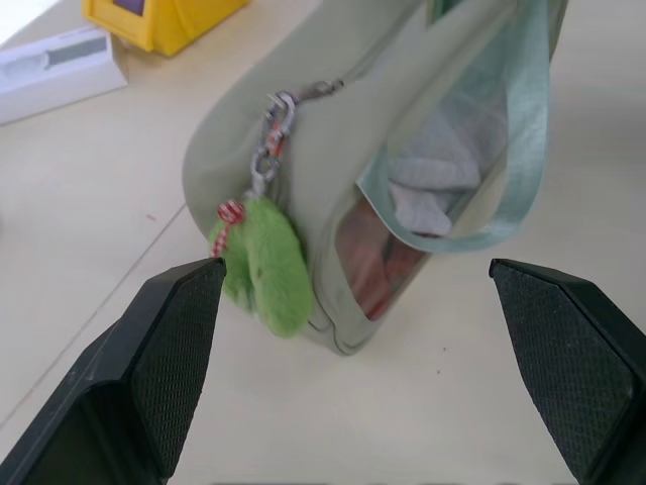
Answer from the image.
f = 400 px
estimated depth of the point at (203,223) (cm) ... 17.6
the point at (162,253) or the point at (246,213) nearer camera ... point at (246,213)
the point at (510,270) or the point at (241,219) in front ... point at (510,270)
